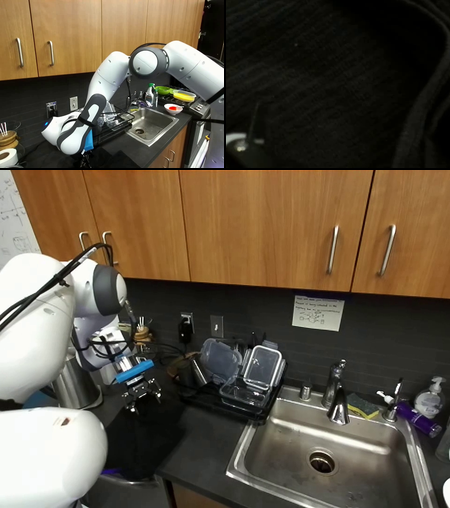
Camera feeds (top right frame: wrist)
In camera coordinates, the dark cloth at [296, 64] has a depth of 18.1 cm.
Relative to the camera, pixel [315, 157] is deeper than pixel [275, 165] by 7.0 cm.
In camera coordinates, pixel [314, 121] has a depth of 17.3 cm.
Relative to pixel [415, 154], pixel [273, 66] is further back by 2.5 cm.
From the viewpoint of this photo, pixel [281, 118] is 17.1 cm away.
